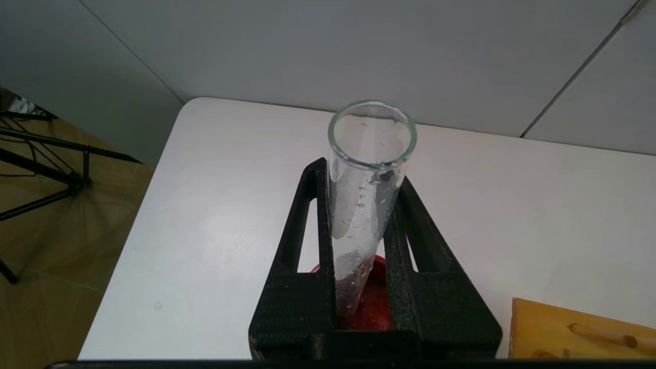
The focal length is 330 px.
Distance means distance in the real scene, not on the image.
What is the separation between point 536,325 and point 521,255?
0.060m

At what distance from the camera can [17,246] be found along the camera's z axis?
1309 millimetres

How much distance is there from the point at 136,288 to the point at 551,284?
0.403m

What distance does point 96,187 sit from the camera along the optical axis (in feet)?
4.426

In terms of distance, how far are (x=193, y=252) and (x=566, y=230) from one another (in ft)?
1.196

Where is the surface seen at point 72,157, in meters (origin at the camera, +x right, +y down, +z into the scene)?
(-1.076, -0.104, 1.394)

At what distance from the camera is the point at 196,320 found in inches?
12.83

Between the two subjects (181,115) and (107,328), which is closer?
(107,328)

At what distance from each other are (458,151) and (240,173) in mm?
236

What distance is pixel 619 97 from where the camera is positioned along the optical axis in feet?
0.819

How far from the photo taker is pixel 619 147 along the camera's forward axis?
31.1 centimetres

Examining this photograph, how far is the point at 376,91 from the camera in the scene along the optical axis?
0.320 metres

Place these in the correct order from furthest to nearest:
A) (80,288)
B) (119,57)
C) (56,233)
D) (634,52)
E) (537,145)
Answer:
(56,233) → (80,288) → (119,57) → (537,145) → (634,52)

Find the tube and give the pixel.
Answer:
[366, 205]

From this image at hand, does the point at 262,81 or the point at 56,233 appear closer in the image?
the point at 262,81

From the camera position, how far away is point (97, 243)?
4.124 feet

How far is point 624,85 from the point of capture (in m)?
0.237

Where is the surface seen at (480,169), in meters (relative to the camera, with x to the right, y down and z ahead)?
(0.157, -0.012, 0.331)
